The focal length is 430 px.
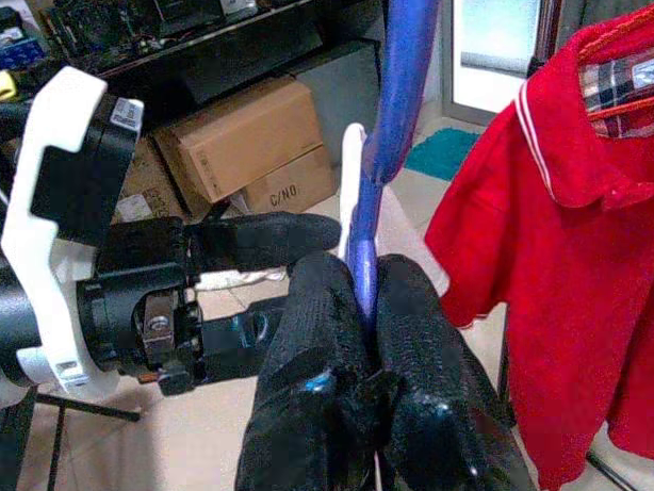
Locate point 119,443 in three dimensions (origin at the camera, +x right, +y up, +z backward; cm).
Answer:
(-46.1, -44.1, -96.2)

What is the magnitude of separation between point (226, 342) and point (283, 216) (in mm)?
66

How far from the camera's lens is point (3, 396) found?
15.1cm

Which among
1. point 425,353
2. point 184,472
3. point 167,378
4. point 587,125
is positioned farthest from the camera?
point 184,472

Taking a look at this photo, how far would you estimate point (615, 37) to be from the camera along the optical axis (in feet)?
1.14

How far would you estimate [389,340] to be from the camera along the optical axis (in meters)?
0.07

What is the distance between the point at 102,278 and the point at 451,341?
0.388 feet

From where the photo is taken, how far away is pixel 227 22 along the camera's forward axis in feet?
3.65

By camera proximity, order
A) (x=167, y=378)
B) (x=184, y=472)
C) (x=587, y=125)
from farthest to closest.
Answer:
(x=184, y=472)
(x=587, y=125)
(x=167, y=378)

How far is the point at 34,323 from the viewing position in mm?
142

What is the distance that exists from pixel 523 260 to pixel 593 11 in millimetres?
860

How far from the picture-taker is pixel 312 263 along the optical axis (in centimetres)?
8.5

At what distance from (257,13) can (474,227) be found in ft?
3.20

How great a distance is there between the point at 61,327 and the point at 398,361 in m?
0.12

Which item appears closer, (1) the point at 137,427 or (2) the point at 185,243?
(2) the point at 185,243

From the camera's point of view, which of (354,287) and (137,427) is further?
(137,427)

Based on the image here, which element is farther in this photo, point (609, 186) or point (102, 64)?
point (102, 64)

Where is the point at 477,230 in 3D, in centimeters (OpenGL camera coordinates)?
(16.0, 1.6, -46.2)

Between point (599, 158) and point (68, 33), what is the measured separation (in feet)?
4.15

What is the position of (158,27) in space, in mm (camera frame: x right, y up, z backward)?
(-414, 536, -1049)

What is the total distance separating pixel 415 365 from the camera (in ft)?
0.20

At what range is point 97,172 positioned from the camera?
0.12 m

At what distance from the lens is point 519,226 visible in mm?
458
